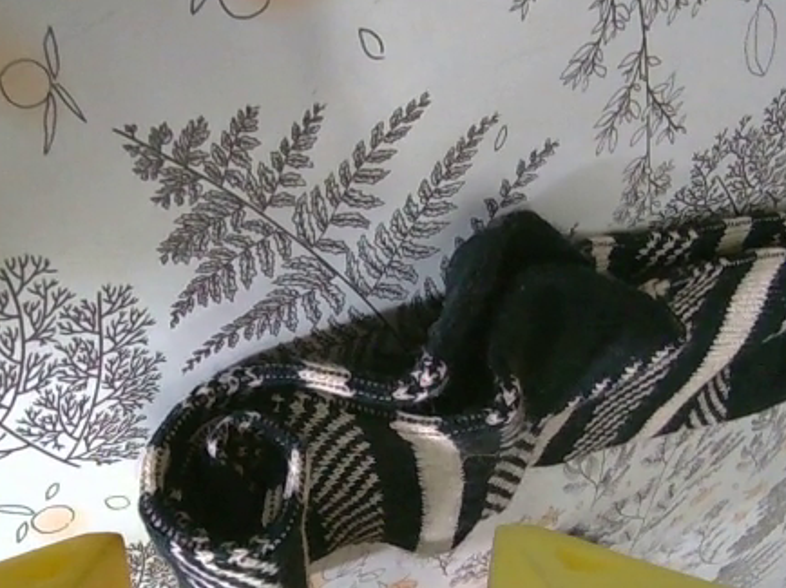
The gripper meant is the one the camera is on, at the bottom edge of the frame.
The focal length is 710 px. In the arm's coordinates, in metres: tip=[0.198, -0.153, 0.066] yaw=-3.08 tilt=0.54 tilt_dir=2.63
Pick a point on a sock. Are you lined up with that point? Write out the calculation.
Sock: at (567, 350)
Going straight down, the gripper lands at: (172, 316)
Gap right in the picture ≈ 0.076 m
Gap up in the picture ≈ -0.021 m
Picture right, in the arm's axes = (cos(yaw), sin(yaw)) = (cos(-3.08), sin(-3.08)) = (-0.998, -0.062)
Picture up, in the arm's axes = (-sin(yaw), cos(yaw)) = (0.062, -0.998)
Move = gap right * picture right + gap up * picture up = 0.076 * (-0.998, -0.062) + (-0.021) * (0.062, -0.998) = (-0.077, 0.016) m
New position = tip + move = (0.198, -0.153) + (-0.077, 0.016) = (0.121, -0.137) m
Length of the move = sqrt((-0.077)^2 + 0.016^2) = 0.079 m
Lined up (within 0.02 m)? 0.079 >= 0.02, so no
